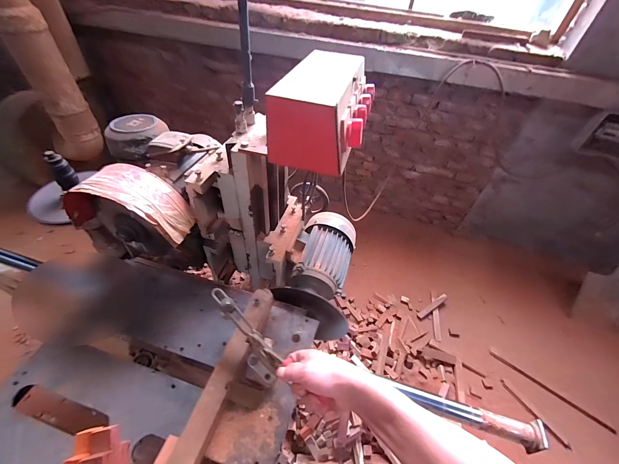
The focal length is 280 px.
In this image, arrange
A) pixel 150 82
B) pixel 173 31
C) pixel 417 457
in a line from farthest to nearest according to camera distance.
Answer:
pixel 150 82
pixel 173 31
pixel 417 457

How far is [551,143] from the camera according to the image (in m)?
1.39

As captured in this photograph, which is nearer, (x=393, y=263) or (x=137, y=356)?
(x=137, y=356)

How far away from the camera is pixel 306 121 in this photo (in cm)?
47.2

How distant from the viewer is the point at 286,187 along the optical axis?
2.781 feet

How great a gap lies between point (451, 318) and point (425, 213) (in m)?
0.73

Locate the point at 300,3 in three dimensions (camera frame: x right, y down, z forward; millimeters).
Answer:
(-49, -1239, 1509)

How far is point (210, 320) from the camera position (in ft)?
2.04

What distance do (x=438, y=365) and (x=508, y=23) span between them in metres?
1.75

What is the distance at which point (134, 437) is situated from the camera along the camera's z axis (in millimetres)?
463

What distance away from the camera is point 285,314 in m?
0.63

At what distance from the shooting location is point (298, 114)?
466 millimetres

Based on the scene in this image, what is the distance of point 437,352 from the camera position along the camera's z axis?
1.37m

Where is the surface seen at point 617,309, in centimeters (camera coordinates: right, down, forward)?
(173.3, 43.9, 156.6)

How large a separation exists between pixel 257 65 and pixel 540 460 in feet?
7.18

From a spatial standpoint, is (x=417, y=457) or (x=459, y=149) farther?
(x=459, y=149)

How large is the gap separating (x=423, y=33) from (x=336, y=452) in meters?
1.85

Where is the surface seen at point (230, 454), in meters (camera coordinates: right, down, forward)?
(-0.130, 0.366, 0.459)

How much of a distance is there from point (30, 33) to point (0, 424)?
1712mm

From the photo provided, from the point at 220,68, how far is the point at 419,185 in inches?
58.33

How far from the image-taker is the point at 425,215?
6.352ft

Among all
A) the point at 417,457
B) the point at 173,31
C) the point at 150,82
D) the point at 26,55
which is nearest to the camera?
the point at 417,457

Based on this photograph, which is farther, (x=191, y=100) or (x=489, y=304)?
(x=191, y=100)
